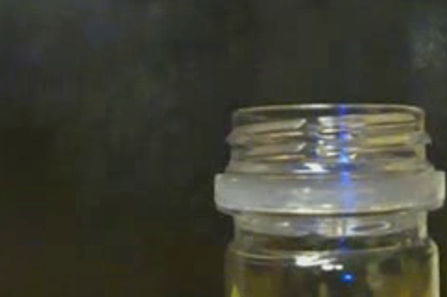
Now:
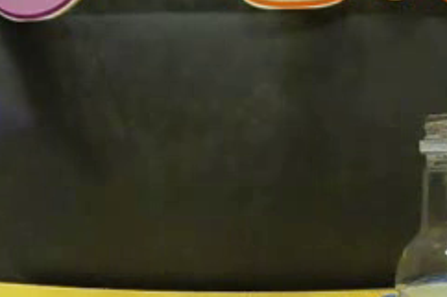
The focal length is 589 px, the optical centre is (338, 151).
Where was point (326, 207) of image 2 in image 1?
[212, 227]
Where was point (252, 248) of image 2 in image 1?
[121, 277]
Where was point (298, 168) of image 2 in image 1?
[175, 176]
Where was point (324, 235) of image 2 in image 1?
[211, 262]
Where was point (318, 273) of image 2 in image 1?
out of view
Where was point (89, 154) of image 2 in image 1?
out of view
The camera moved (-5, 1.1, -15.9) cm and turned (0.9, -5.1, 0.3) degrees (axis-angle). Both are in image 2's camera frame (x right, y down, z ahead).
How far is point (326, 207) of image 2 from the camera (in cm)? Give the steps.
In image 1: (212, 227)
Lens distortion: too large to triangulate
Depth by eye ~ 66.4 cm
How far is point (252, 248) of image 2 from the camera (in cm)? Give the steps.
In image 1: (121, 277)
Lens distortion: too large to triangulate
Depth by eye ~ 66.5 cm
